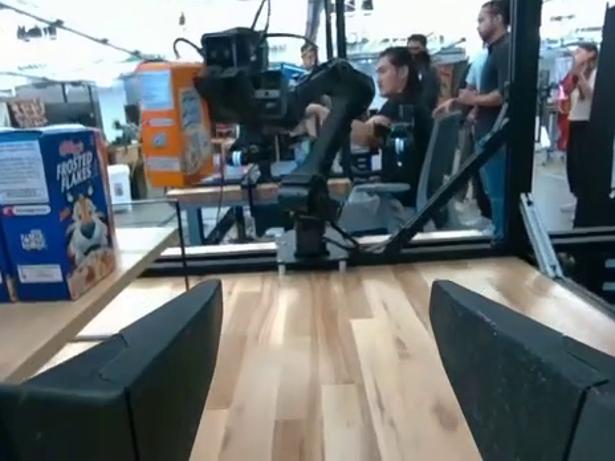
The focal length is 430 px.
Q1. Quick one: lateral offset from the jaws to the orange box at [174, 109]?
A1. From here, 12.7 centimetres left.

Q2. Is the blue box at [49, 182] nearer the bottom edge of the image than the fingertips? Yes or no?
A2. No.

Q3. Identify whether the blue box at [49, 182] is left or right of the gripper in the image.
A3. The answer is left.

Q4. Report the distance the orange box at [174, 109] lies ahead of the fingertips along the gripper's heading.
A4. Around 33.5 centimetres forward.

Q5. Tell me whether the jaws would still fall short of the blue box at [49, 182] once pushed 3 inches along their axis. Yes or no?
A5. yes

